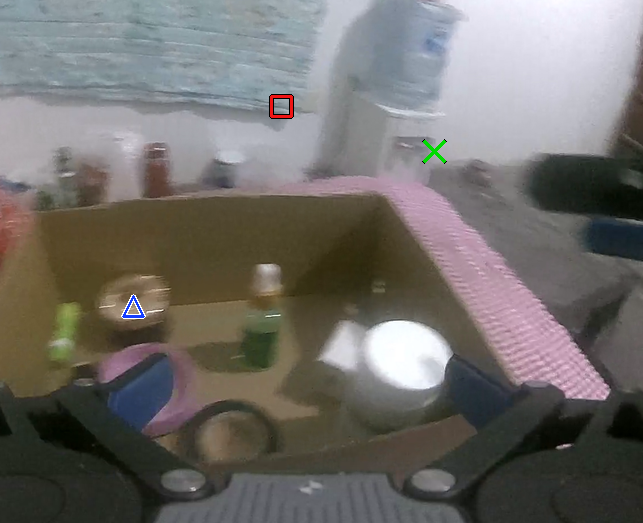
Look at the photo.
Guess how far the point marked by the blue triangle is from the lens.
12.1 inches
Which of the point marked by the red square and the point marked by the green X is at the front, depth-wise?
the point marked by the red square
